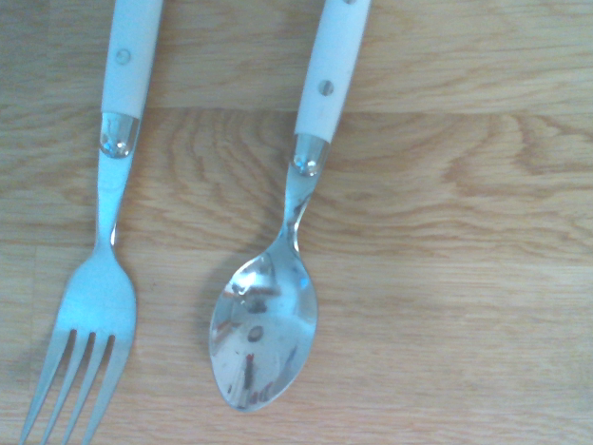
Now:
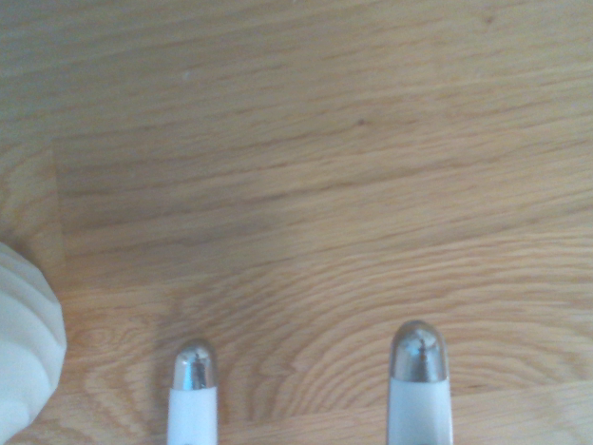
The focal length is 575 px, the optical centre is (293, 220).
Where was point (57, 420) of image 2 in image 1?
out of view
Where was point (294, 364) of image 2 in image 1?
out of view
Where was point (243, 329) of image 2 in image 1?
out of view
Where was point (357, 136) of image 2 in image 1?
out of view
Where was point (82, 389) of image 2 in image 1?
out of view
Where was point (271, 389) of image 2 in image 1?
out of view
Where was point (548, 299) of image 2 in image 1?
out of view
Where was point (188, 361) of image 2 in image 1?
out of view
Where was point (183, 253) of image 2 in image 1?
out of view
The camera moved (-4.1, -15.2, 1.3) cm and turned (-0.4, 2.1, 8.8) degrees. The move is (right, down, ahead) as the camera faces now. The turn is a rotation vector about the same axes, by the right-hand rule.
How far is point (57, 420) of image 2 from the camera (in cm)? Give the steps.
In image 1: out of view, so can't triangulate
Depth ≈ 19.2 cm
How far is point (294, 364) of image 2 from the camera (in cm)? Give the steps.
In image 1: out of view, so can't triangulate
Depth ≈ 19.2 cm
